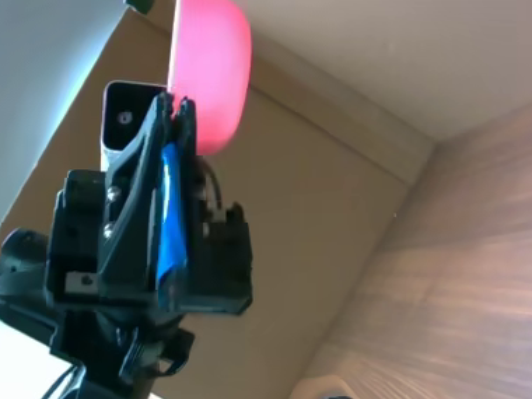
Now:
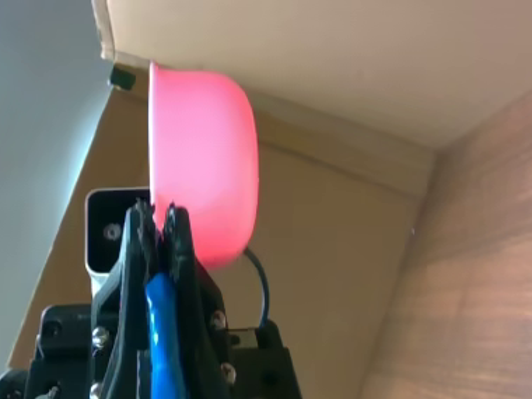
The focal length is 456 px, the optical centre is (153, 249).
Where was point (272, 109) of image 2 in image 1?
[287, 66]
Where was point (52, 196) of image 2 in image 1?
[38, 116]
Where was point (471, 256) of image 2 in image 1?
[447, 248]
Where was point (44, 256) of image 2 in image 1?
[19, 177]
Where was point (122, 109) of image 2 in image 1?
[134, 31]
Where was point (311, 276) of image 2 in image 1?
[289, 241]
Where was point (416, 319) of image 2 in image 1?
[380, 299]
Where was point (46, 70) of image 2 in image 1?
out of view
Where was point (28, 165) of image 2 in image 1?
[18, 78]
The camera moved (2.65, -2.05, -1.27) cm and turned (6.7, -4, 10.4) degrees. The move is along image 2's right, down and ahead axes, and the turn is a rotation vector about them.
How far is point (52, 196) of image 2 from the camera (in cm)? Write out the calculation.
In image 1: (38, 116)
Lens distortion: small
Corrected for the turn = (38, 116) rotated by (-6.7, 4, -10.4) degrees = (57, 193)
Parallax in x = 57 - 52 = 5 px, too small to triangulate
Depth by eye ~ 234.5 cm
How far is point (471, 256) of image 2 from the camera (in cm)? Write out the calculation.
In image 1: (447, 248)
Lens distortion: small
Corrected for the turn = (447, 248) rotated by (-6.7, 4, -10.4) degrees = (494, 244)
Parallax in x = 494 - 471 = 23 px
Pixels from centre = 494 - 153 = 341 px
Depth = (focal length * move right - pixels from centre * move ahead) / parallax = (456 * 2.65 - 341 * (-1.27)) / 23 = (1208.4 - (-433.07)) / 23 = 1641.47 / 23 = 71.4 cm
